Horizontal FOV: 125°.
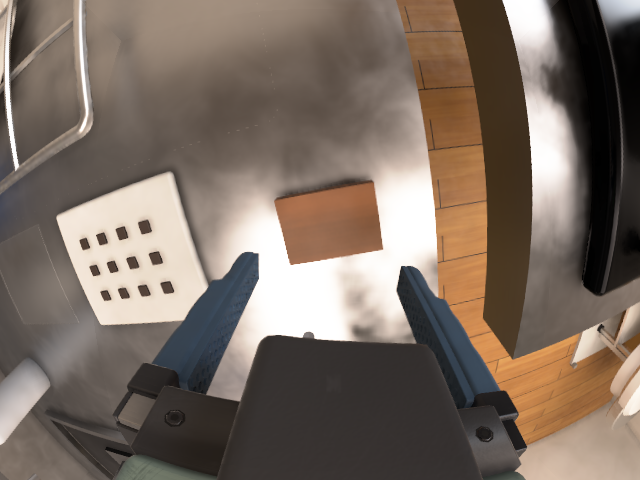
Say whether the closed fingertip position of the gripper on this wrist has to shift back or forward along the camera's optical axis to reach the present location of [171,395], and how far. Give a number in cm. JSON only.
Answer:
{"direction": "back", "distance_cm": 11.3}

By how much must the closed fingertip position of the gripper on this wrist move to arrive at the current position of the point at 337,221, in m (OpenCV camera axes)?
(0.007, -0.032, 0.038)

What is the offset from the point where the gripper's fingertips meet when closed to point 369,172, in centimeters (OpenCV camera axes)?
(3.0, -6.7, 3.7)

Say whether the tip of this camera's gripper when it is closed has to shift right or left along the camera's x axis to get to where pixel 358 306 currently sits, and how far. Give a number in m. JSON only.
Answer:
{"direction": "right", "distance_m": 0.027}

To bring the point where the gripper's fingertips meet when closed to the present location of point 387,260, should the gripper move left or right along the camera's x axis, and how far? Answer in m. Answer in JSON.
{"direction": "right", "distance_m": 0.048}

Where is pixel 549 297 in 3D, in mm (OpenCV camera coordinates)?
(215, 54, 214)

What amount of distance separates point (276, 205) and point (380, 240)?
0.256ft

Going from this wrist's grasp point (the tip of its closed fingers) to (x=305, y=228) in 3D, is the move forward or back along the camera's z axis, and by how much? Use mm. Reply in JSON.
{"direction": "forward", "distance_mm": 40}

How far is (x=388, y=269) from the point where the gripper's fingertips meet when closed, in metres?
0.079

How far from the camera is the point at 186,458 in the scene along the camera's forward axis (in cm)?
4.0

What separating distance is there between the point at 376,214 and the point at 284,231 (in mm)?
66

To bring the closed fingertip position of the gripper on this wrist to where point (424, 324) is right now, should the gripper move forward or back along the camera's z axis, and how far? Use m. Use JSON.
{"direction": "back", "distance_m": 0.051}

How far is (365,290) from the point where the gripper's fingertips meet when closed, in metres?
0.079

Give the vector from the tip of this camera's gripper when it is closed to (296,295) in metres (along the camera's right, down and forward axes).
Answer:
(-0.025, 0.027, 0.072)

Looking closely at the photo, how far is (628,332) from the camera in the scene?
3.554 ft

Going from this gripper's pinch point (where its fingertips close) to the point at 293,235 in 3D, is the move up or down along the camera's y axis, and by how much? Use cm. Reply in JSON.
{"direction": "up", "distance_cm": 2.2}

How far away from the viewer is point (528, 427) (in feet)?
5.569

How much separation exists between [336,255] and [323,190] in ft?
0.158

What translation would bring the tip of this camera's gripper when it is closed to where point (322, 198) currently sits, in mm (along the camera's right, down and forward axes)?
(-4, -47, 33)

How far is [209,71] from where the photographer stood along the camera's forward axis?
0.182 metres
